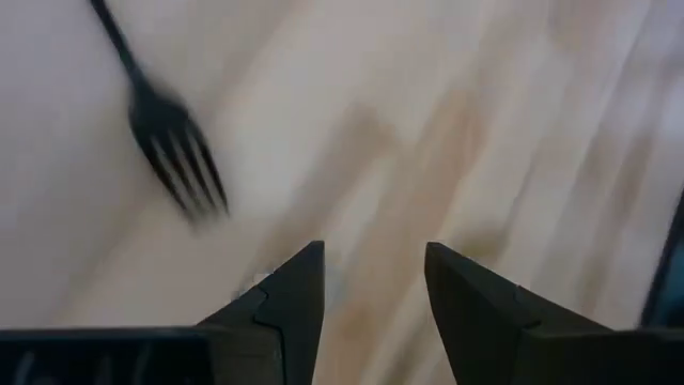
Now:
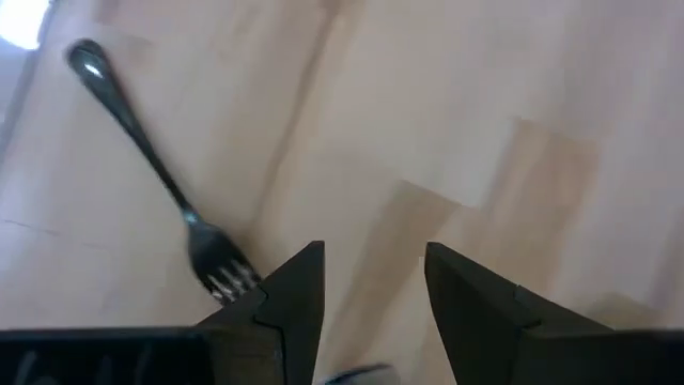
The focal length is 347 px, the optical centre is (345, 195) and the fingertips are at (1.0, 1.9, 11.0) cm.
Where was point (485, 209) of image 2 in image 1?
[418, 144]
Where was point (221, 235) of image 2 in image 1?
[178, 108]
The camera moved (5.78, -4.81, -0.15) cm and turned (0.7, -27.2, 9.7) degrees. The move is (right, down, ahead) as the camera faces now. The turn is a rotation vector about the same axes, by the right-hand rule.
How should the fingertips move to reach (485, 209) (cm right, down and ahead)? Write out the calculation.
In image 1: (418, 144)
Lens distortion: small
Corrected for the turn = (418, 144) rotated by (-0.7, 27.2, -9.7) degrees = (612, 105)
Parallax in x = 612 − 485 = 127 px
Pixels from centre = 612 − 345 = 267 px
Depth = (focal length × move right − pixels from centre × move ahead) ÷ parallax = (347 × 5.78 − 267 × (-0.15)) ÷ 127 = (2005.66 − (-40.05)) ÷ 127 = 2045.71 ÷ 127 = 16.1 cm
Right of the camera = (x − centre x) × depth ÷ focal length = (485 − 345) × 16.1 ÷ 347 = 6.5 cm
Down from the camera = (y − centre y) × depth ÷ focal length = (209 − 195) × 16.1 ÷ 347 = 0.6 cm
From the fingertips = (right, down, depth) − fingertips = (6.5, 0.6, 16.1) − (1.0, 1.9, 11.0) = (5.5, -1.3, 5.1) cm
Between the fingers? no
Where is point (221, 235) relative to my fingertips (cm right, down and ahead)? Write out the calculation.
In image 1: (178, 108)
Lens distortion: small
Corrected for the turn = (178, 108) rotated by (-0.7, 27.2, -9.7) degrees = (343, 135)
Parallax in x = 343 − 221 = 122 px
Pixels from centre = 343 − 345 = -2 px
Depth = (focal length × move right − pixels from centre × move ahead) ÷ parallax = (347 × 5.78 − (-2) × (-0.15)) ÷ 122 = (2005.66 − 0.3) ÷ 122 = 2005.36 ÷ 122 = 16.4 cm
Right of the camera = (x − centre x) × depth ÷ focal length = (221 − 345) × 16.4 ÷ 347 = -5.9 cm
Down from the camera = (y − centre y) × depth ÷ focal length = (235 − 195) × 16.4 ÷ 347 = 1.9 cm
From the fingertips = (right, down, depth) − fingertips = (-5.9, 1.9, 16.4) − (1.0, 1.9, 11.0) = (-6.9, 0.0, 5.4) cm
Between the fingers? no
